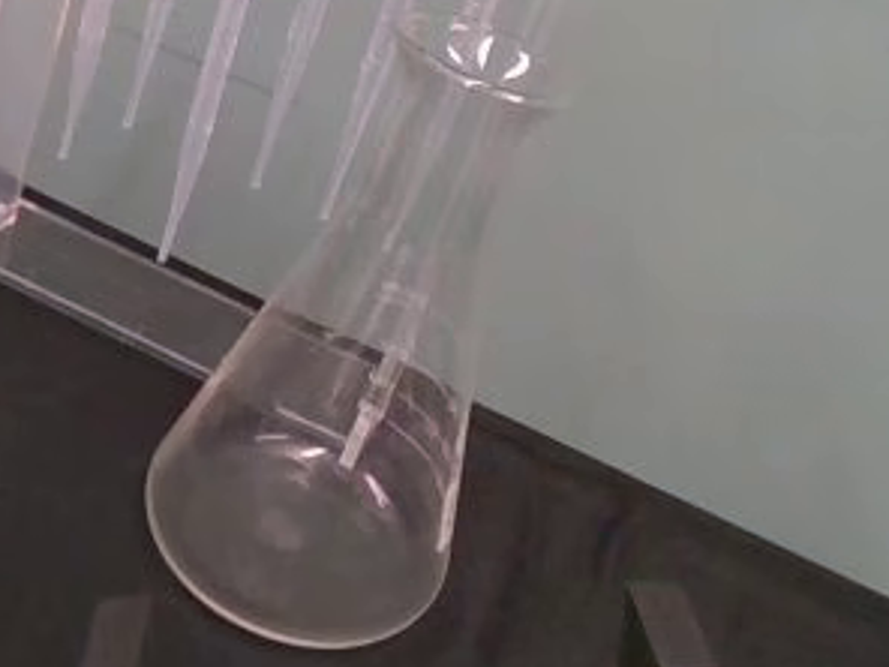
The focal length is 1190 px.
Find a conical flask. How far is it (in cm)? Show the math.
Position in the image: (304, 479)
Edges: (272, 639), (408, 17)
Span in the image = sqrt((408 - 272)^2 + (639 - 17)^2) = 637 px
Physical span ≈ 15.8 cm
Depth = focal length * physical span / span in the image = 1190 * 15.8 / 637 = 29.5 cm
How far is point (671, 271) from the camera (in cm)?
63.5
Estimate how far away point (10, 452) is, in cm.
32.6
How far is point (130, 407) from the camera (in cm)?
35.8
